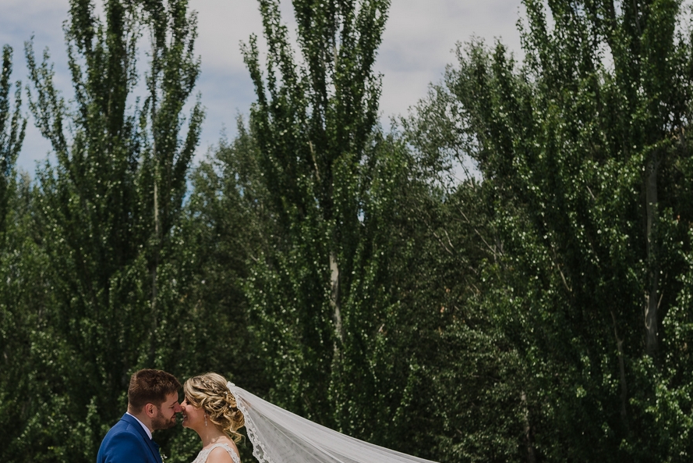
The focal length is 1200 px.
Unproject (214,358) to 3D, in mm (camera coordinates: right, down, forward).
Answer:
(-3620, 3486, 32758)

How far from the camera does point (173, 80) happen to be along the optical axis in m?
26.4

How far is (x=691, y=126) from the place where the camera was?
2133cm

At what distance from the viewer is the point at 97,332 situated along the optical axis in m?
24.8

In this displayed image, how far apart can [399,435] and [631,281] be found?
576 centimetres

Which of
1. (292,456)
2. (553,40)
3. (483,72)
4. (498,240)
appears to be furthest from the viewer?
(498,240)

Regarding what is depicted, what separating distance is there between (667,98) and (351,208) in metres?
5.98

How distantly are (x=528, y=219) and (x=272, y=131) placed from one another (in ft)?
18.2

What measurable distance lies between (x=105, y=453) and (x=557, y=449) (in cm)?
1700

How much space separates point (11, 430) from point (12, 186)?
575cm

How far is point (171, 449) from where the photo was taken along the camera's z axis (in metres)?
24.7

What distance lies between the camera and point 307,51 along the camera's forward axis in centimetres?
2428

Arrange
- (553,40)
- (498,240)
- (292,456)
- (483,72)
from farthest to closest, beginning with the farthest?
(498,240) → (483,72) → (553,40) → (292,456)

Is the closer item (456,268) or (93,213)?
(93,213)

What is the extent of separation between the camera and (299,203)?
2406 cm

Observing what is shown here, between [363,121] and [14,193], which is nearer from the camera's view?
[363,121]

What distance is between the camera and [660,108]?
21.1 m

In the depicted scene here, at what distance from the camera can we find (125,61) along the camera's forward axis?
26486 mm

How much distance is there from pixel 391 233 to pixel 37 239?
8.56m

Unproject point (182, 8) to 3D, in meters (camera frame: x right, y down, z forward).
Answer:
(-3.64, -4.91, 26.93)

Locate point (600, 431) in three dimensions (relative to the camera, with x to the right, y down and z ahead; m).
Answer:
(4.17, 3.30, 20.06)

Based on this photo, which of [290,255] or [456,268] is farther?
[456,268]

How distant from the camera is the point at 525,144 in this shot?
21214 millimetres
